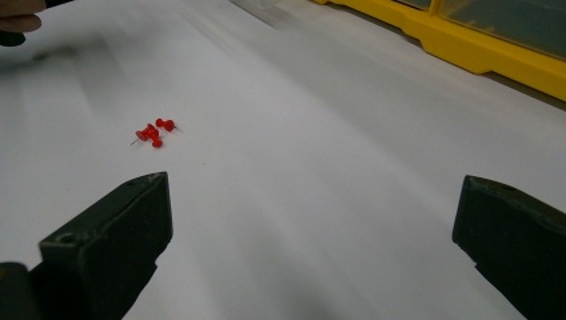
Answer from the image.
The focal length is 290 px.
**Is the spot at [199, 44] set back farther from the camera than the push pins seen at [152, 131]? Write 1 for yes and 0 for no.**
1

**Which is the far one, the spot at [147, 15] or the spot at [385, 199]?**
the spot at [147, 15]

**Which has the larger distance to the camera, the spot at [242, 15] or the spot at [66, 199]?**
the spot at [242, 15]

